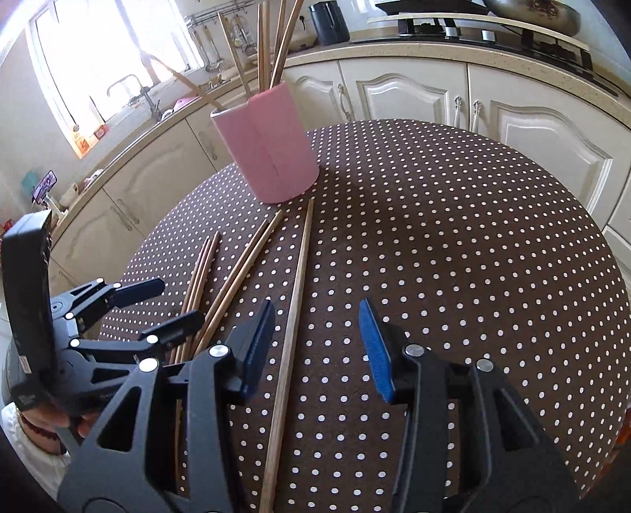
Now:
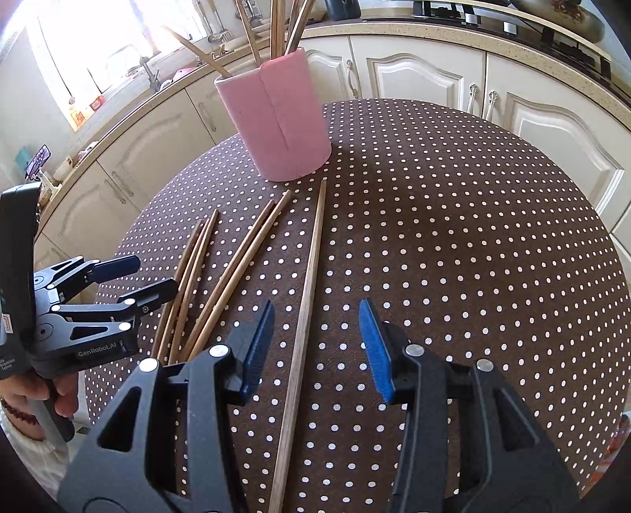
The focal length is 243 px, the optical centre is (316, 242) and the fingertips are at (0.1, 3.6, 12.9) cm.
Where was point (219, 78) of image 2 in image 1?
[215, 111]
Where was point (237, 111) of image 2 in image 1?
[231, 142]
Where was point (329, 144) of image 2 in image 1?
[317, 166]
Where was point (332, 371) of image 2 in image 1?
[319, 367]
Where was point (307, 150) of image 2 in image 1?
[295, 174]
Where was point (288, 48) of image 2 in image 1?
[272, 81]
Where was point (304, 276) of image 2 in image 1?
[293, 283]
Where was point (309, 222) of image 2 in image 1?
[298, 237]
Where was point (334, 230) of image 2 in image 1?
[320, 242]
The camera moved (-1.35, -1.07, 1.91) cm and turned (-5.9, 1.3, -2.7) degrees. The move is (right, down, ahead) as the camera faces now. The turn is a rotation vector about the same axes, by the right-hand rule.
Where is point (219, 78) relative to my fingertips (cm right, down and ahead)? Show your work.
In image 1: (215, 111)
Lens distortion: too large to triangulate
Estimated depth ≈ 16.3 cm
Right of the camera ≈ -8.4 cm
Down from the camera ≈ -14.3 cm
From the fingertips = (right, down, depth) − fingertips = (-8.4, -14.3, 16.3) − (0.1, 3.6, 12.9) = (-8.5, -17.9, 3.4) cm
Between the fingers? no
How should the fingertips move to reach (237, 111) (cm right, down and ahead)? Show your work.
In image 1: (231, 142)
Lens distortion: too large to triangulate
Estimated depth ≈ 16.3 cm
Right of the camera ≈ -6.2 cm
Down from the camera ≈ -10.3 cm
From the fingertips = (right, down, depth) − fingertips = (-6.2, -10.3, 16.3) − (0.1, 3.6, 12.9) = (-6.3, -13.9, 3.4) cm
Between the fingers? no
